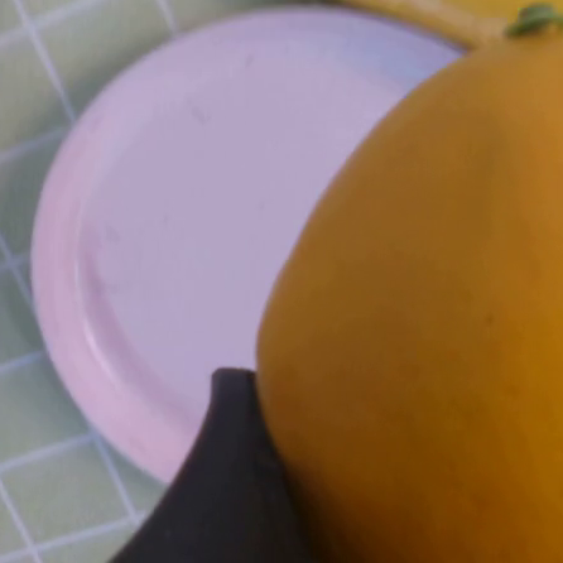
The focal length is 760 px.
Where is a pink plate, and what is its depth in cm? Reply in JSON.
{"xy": [159, 234], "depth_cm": 28.0}
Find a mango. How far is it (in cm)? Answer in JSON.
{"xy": [437, 299], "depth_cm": 8.4}
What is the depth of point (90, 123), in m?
0.26
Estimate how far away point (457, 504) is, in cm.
8.1
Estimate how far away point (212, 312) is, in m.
0.28
